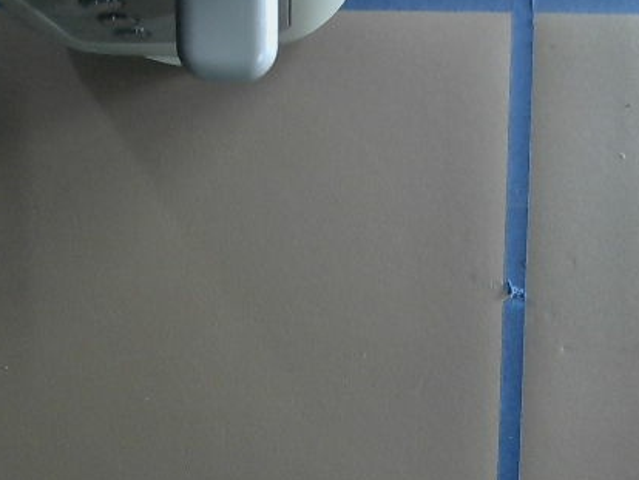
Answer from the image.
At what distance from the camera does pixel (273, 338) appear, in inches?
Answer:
About 13.3 inches from the camera.
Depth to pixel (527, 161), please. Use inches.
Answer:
Approximately 13.2 inches.
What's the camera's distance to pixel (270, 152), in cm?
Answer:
The depth is 33.1 centimeters.
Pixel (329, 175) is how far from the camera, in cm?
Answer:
Pixel (329, 175) sits about 33.2 centimeters away.
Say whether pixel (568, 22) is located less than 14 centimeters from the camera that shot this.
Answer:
No
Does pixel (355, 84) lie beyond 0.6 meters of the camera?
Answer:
No
